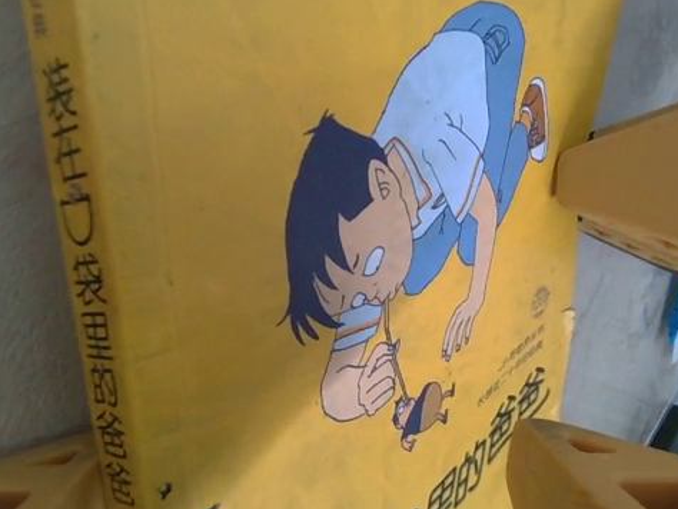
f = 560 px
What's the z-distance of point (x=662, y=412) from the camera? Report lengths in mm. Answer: approximately 371 millimetres
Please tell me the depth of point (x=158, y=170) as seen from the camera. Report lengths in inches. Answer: approximately 2.6 inches
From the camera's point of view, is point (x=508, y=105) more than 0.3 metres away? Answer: no
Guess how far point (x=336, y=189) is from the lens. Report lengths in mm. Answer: approximately 89 millimetres
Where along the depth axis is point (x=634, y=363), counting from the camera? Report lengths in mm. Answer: approximately 300 millimetres
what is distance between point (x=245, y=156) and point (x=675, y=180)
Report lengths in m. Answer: approximately 0.108 metres
